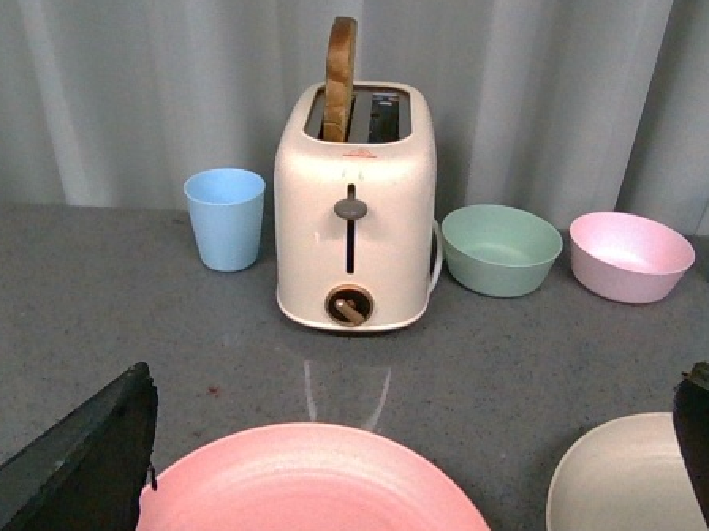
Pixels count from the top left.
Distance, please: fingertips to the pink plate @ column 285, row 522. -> 339mm.
